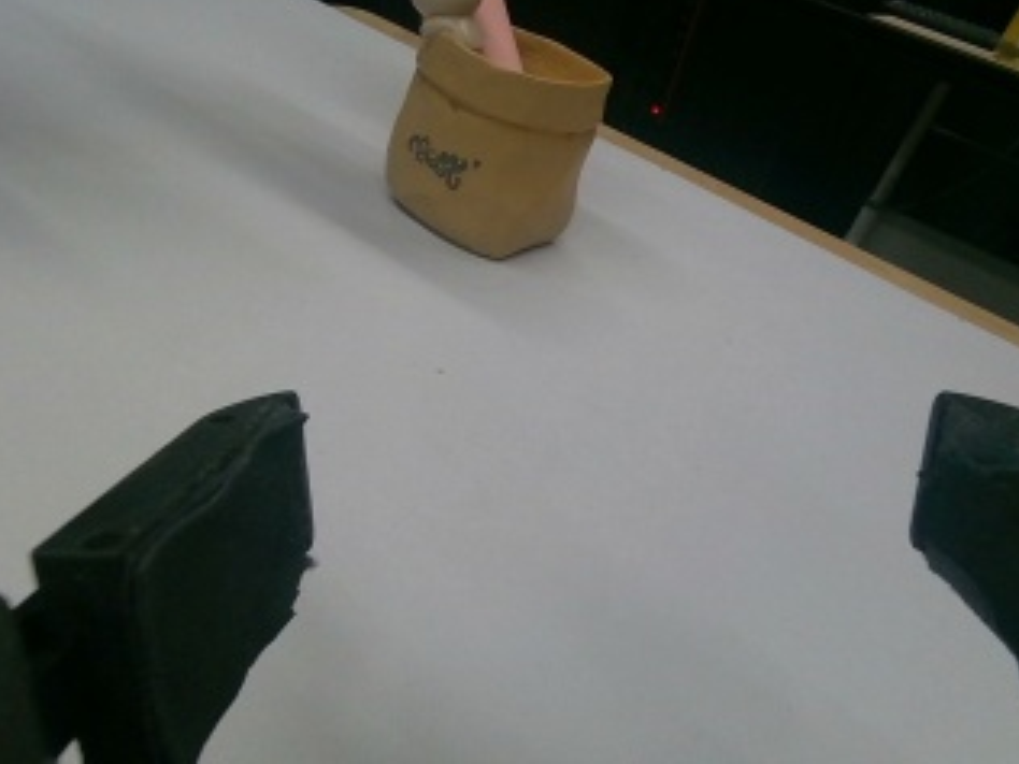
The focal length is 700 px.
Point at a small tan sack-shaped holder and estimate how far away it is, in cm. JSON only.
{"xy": [498, 140], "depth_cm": 26.8}
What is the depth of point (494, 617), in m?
0.162
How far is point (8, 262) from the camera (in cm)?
21.4
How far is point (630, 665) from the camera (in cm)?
16.1
